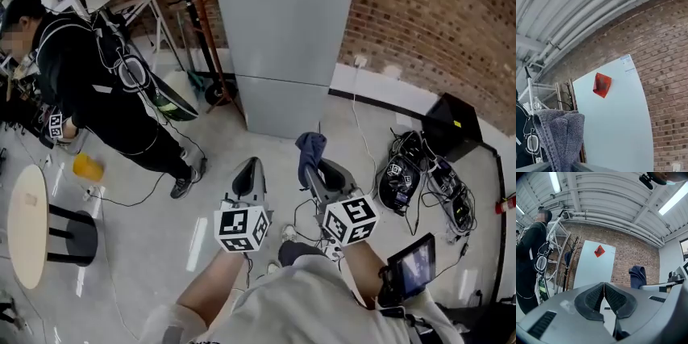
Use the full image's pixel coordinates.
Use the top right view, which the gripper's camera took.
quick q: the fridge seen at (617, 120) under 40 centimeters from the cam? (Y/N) N
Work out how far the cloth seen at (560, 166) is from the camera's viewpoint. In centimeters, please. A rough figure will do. 7 centimeters
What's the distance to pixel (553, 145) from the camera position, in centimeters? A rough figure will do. 7 centimeters
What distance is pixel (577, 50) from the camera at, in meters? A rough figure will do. 1.78 meters
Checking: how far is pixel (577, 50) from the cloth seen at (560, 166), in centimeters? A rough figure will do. 191 centimeters
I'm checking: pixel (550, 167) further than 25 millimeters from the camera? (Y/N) Y
